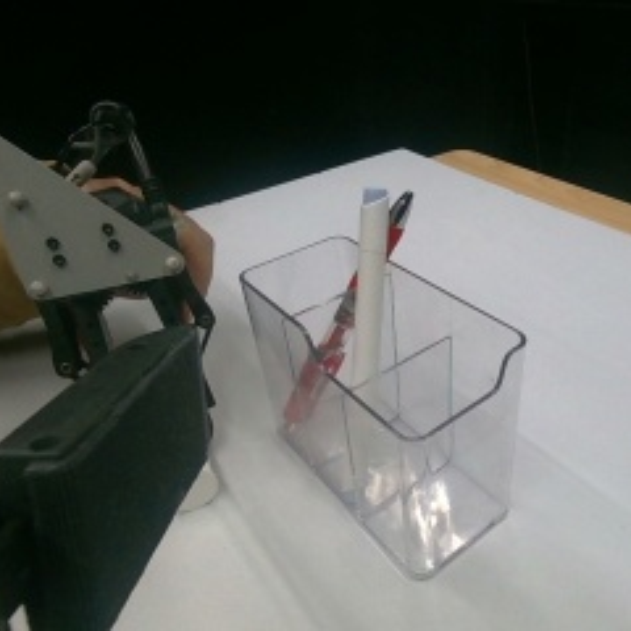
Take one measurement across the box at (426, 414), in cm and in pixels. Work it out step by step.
True size ≈ 16.1 cm
Opposite edges: (294, 251), (505, 512)
Size in pixels = √((505 − 294)² + (512 − 251)²) = 336 px
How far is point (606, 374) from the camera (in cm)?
35.2
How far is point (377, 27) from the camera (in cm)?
128.6
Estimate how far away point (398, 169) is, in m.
0.680
